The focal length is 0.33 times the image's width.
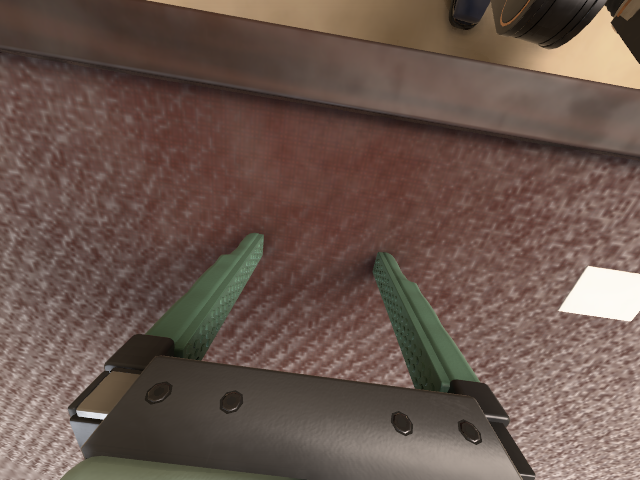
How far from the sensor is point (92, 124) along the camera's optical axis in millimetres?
140

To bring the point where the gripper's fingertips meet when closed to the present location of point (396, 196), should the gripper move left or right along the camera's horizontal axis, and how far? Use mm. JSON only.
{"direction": "right", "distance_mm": 50}

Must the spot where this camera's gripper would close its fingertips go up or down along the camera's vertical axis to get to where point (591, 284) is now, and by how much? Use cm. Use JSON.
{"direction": "down", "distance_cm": 2.3}

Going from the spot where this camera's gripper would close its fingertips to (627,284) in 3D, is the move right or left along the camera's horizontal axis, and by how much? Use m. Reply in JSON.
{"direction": "right", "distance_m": 0.225}

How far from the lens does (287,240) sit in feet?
0.543

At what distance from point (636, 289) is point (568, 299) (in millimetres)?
46

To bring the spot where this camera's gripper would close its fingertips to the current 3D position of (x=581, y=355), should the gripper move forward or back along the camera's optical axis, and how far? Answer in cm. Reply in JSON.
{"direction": "forward", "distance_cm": 3.1}

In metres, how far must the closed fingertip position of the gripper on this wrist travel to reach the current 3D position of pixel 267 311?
0.068

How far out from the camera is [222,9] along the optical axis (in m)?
0.709

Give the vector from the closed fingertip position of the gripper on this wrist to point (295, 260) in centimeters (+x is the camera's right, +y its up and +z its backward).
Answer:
(-1.8, -0.5, -0.3)

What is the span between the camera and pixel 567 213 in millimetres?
153

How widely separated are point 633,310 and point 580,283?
0.054 meters

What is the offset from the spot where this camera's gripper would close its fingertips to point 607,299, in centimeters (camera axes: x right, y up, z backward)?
(21.7, -3.5, -0.8)

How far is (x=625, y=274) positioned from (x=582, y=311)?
0.121ft

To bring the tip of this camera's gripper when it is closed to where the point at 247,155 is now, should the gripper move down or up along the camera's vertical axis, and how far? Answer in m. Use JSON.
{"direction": "up", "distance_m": 0.062}

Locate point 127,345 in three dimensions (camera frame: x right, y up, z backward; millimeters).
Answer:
(-54, -30, -66)

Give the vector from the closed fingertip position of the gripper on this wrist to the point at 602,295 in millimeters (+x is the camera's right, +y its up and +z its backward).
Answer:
(212, -32, -7)

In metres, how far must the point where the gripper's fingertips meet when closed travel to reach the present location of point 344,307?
0.052

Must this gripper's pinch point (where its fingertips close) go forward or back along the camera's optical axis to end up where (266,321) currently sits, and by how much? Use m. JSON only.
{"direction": "forward", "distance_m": 0.025}

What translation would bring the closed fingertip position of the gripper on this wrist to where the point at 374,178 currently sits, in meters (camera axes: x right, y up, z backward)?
(0.035, 0.049, 0.020)
